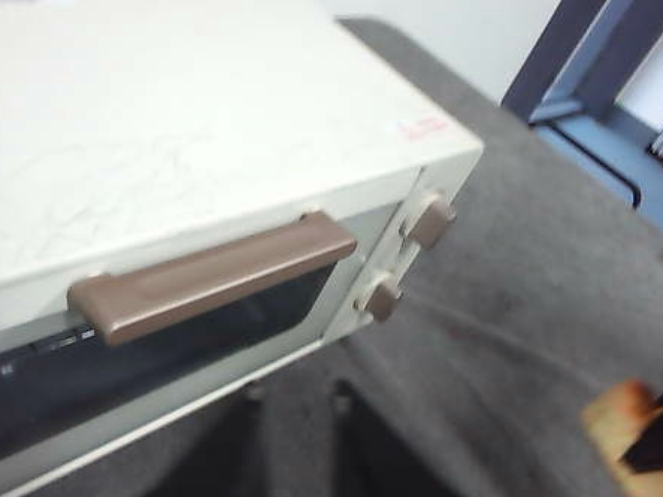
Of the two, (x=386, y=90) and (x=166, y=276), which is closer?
(x=166, y=276)

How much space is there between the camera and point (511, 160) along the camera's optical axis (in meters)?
0.94

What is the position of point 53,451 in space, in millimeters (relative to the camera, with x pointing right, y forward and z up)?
(-144, 349, -105)

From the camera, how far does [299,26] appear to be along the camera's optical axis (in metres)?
0.46

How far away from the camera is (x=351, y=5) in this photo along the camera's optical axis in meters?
1.08

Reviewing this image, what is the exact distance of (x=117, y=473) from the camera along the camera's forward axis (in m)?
0.40

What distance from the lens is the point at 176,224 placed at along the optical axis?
268 mm

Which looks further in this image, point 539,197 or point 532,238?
point 539,197

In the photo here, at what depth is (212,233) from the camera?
28.4 centimetres

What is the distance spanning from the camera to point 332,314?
0.48 metres

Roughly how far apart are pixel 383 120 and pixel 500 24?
1.19 m

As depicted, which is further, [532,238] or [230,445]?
[532,238]

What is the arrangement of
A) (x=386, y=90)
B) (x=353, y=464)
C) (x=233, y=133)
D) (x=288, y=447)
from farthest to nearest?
(x=288, y=447) → (x=386, y=90) → (x=233, y=133) → (x=353, y=464)

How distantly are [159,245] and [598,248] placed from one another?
69.3cm

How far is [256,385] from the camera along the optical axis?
486 millimetres

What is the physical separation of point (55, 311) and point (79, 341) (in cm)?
3.5

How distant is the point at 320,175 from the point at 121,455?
0.723 ft

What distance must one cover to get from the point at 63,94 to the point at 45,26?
0.06 m

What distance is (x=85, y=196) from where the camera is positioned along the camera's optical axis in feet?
0.85

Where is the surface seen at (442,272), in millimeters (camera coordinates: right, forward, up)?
(111, 681, -24)

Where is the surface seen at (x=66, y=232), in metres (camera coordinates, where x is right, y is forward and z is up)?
(-0.097, 0.244, 0.006)

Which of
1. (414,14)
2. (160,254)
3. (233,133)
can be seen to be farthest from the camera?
(414,14)

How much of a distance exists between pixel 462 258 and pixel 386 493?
25.33 inches
